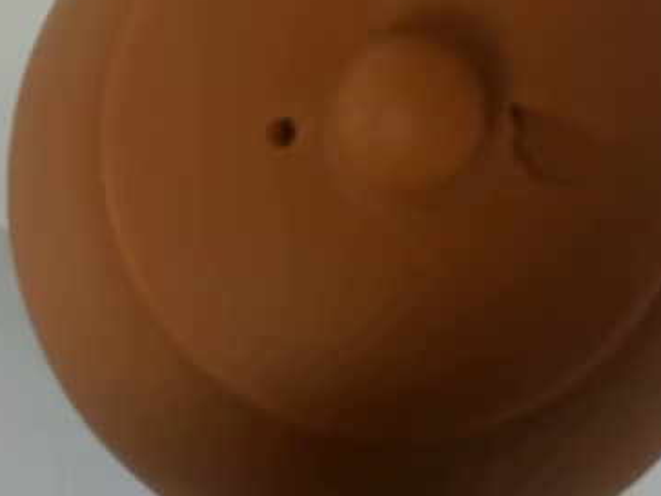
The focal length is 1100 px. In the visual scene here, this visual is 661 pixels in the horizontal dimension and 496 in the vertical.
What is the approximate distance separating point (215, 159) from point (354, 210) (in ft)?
0.044

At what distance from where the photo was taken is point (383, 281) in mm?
95

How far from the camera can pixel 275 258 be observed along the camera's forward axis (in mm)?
97

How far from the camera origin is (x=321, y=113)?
98 millimetres

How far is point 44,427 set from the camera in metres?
0.515

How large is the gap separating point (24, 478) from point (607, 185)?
17.81 inches

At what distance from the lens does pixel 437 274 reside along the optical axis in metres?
0.095

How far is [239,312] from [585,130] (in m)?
0.035

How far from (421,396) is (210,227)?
2.4 centimetres

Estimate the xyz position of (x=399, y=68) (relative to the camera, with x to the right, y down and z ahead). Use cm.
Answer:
(0.6, -1.5, 9.4)

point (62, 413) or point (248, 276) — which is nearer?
point (248, 276)

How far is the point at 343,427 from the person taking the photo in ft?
0.323

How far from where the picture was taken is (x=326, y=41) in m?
0.098

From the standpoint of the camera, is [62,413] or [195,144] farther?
[62,413]

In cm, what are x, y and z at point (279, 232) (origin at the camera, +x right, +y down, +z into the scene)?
(-0.4, -0.1, 9.7)

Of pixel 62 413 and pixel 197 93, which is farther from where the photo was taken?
pixel 62 413

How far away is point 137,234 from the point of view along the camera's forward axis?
0.331ft

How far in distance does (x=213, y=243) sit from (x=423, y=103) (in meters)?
0.022

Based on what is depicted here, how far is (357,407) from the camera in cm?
9.7

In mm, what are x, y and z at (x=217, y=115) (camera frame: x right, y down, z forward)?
(-10, -12, 100)
